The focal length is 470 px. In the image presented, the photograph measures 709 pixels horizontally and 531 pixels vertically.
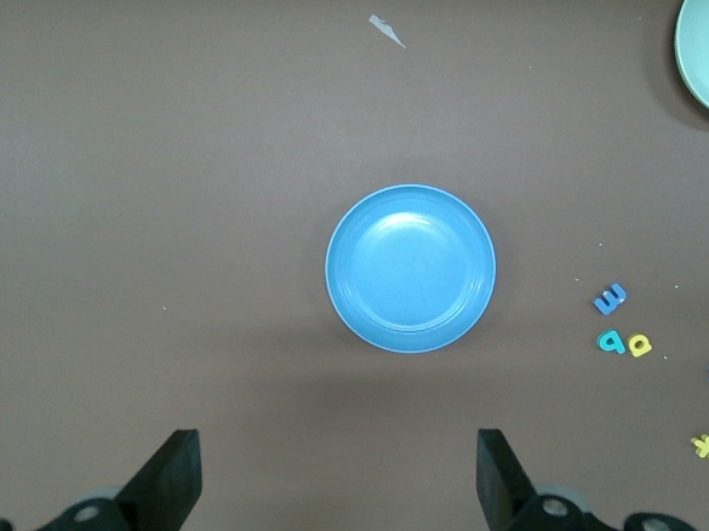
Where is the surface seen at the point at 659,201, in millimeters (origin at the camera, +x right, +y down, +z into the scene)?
(366, -76, 547)

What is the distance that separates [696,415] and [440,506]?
339 millimetres

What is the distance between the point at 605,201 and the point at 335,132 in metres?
0.334

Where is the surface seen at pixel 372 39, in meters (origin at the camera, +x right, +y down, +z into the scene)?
(0.021, -0.266, 0.547)

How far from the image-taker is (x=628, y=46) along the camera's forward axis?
0.533 metres

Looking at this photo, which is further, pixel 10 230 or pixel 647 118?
pixel 10 230

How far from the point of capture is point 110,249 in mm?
585

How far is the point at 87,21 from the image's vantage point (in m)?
0.561

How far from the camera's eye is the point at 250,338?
58.6 centimetres

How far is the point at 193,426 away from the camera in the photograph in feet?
1.965

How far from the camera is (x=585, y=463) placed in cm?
57.9

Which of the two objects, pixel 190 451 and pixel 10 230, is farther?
pixel 10 230

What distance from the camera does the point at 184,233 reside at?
578 mm

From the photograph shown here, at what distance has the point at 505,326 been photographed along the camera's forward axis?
569 mm

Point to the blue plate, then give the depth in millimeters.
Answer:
(409, 268), 561 millimeters

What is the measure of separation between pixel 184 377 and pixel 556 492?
1.609ft

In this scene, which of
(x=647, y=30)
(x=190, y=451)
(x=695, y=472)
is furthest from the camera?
(x=695, y=472)

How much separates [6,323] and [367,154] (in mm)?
498
